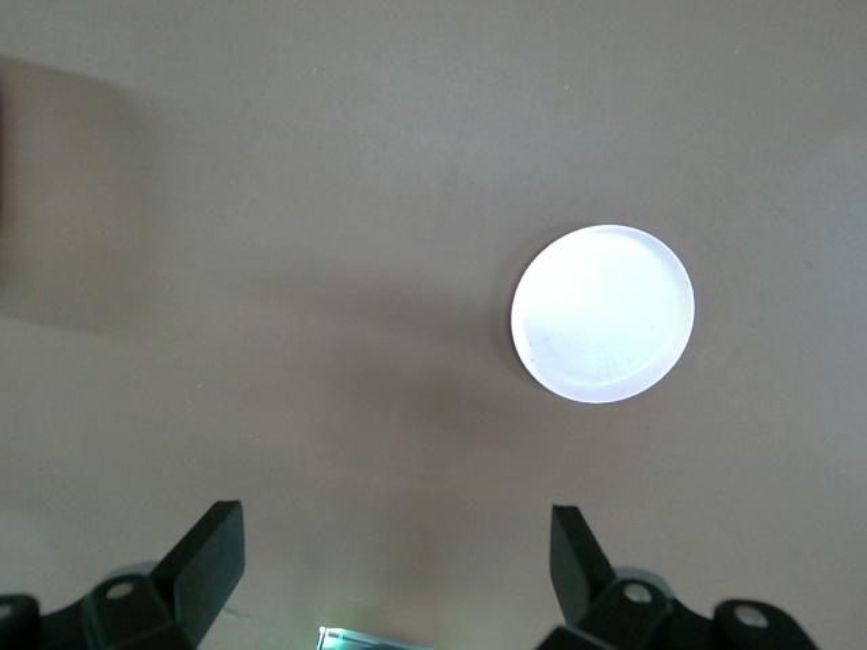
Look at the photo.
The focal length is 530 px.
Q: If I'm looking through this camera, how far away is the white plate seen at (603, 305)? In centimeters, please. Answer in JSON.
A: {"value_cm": 54.5}
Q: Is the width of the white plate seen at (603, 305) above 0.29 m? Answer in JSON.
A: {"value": false}
